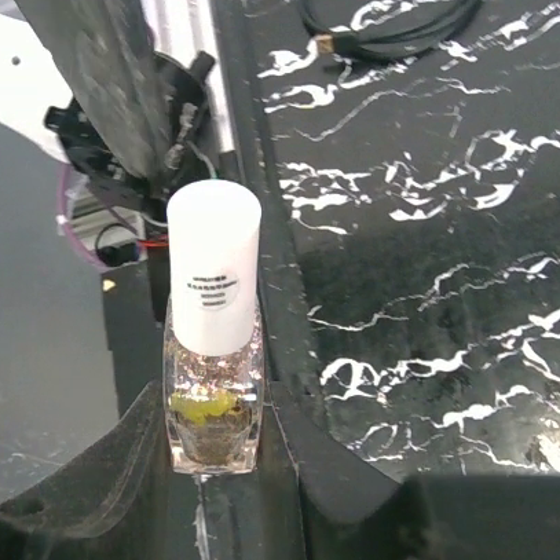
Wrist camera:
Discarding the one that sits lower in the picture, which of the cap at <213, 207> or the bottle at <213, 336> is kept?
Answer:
the cap
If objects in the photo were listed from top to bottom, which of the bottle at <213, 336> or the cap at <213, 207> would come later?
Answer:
the bottle
